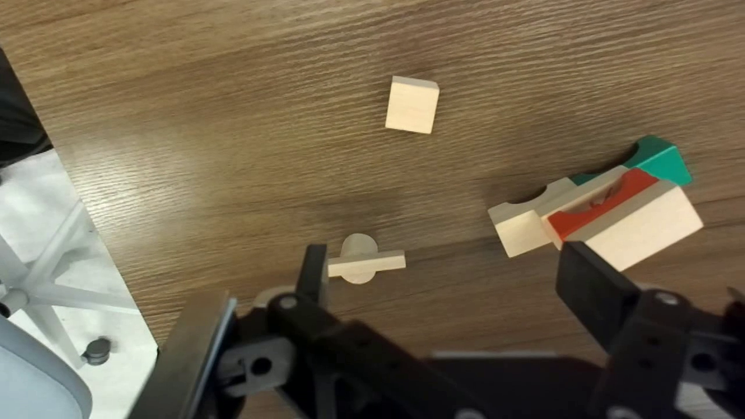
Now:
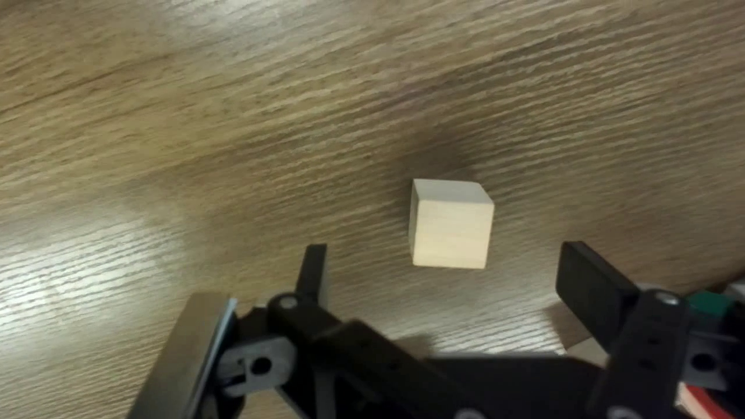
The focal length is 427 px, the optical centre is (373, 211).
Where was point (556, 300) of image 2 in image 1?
[483, 173]
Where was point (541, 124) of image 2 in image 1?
[480, 45]
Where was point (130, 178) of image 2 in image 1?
[204, 58]
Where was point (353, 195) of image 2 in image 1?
[351, 84]
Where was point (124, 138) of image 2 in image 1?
[203, 29]
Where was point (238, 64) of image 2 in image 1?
out of view
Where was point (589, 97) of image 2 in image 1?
[513, 28]
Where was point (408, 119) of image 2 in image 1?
[392, 33]
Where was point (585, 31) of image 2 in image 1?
out of view
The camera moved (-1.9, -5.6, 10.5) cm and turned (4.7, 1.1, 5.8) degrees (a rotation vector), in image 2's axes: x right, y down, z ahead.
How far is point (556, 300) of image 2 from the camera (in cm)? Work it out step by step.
Match in image 1: (483, 173)
Lens distortion: small
Without the rotation = (483, 173) rotated by (-4.7, -1.1, -5.8) degrees = (471, 198)
Shift in y = 198 - 300 = -102 px
Pixels from centre = 198 - 211 = -13 px
Depth = (focal length * move down - pixels from centre * move ahead) / shift = (427 * (-5.6) - (-13) * 10.5) / (-102) = (-2391.2 - (-136.5)) / (-102) = -2254.7 / (-102) = 22.1 cm
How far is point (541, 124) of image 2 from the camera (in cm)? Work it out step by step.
Match in image 1: (480, 45)
Lens distortion: small
Without the rotation = (480, 45) rotated by (-4.7, -1.1, -5.8) degrees = (453, 76)
Shift in x = 453 - 541 = -88 px
Pixels from centre = 453 - 373 = 80 px
Depth = (focal length * move right - pixels from centre * move ahead) / shift = (427 * (-1.9) - 80 * 10.5) / (-88) = (-811.3 - 840) / (-88) = -1651.3 / (-88) = 18.8 cm
